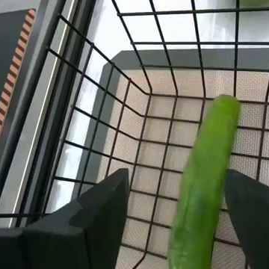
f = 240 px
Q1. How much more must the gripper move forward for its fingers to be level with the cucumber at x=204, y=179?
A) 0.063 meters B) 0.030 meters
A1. A

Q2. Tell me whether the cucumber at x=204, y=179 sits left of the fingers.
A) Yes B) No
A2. B

